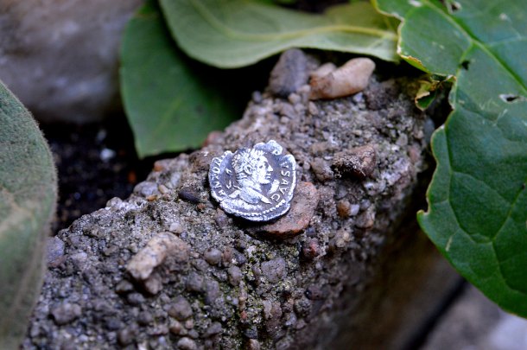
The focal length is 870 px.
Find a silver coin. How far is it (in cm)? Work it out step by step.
Location: (254, 181)
Endpoints: (210, 184), (295, 178)
Size in the image = sqrt((295 - 210)^2 + (184 - 178)^2) = 85 px
Real size: about 1.9 cm
Depth = focal length * real size / size in the image = 870 * 1.9 / 85 = 19.4 cm
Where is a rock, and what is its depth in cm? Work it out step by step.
Location: (156, 254)
Endpoints: (128, 271), (181, 240)
Size in the image = sqrt((181 - 128)^2 + (271 - 240)^2) = 61 px
Real size: about 1.2 cm
Depth = focal length * real size / size in the image = 870 * 1.2 / 61 = 17.1 cm
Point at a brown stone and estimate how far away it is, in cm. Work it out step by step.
Location: (295, 213)
Endpoints: (276, 235), (315, 187)
Size in the image = sqrt((315 - 276)^2 + (235 - 187)^2) = 62 px
Real size: about 1.3 cm
Depth = focal length * real size / size in the image = 870 * 1.3 / 62 = 18.2 cm
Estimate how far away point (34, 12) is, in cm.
23.3
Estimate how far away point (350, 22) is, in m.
0.227
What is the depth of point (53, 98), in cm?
25.2
